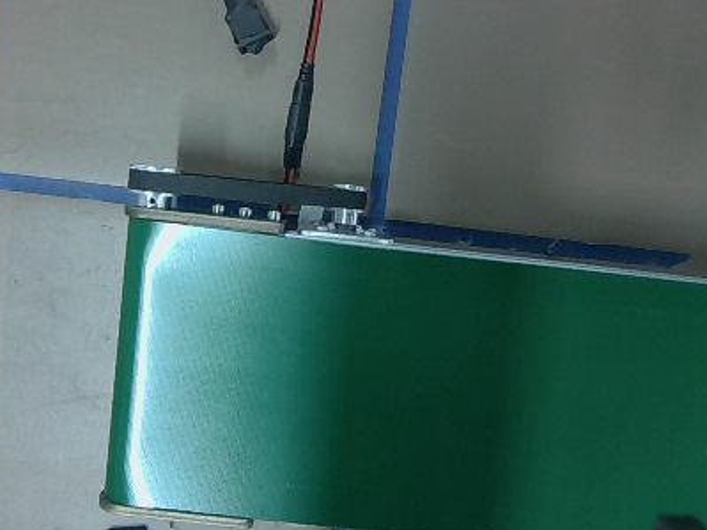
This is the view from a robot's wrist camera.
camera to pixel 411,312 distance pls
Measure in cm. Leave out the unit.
41.7
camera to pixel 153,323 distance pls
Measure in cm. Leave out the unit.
41.4
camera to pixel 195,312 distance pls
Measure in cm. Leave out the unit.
41.4
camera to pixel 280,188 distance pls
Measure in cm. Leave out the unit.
42.7
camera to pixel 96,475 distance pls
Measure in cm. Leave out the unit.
50.0
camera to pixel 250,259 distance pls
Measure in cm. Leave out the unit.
41.2
